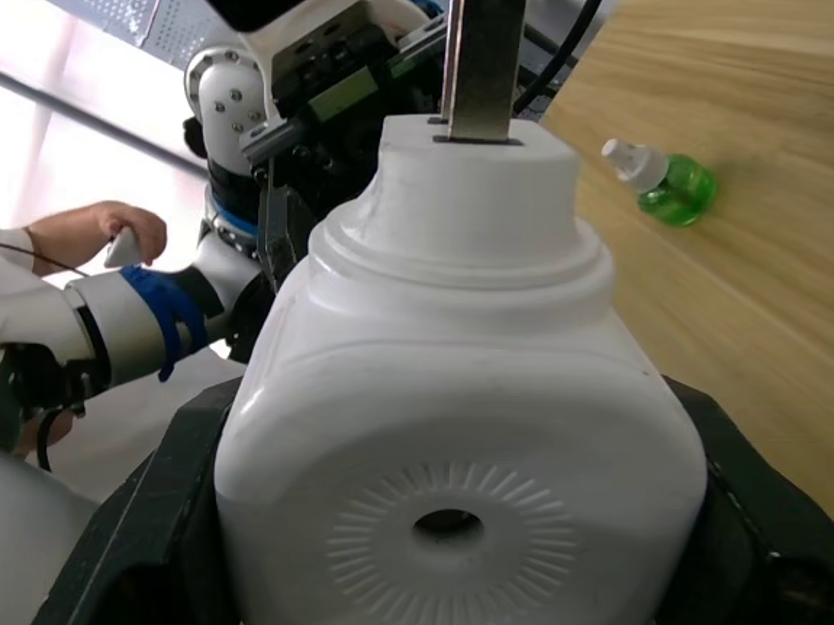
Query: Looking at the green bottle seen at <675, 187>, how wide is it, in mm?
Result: 37 mm
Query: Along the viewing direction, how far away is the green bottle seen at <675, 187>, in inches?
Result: 14.8 in
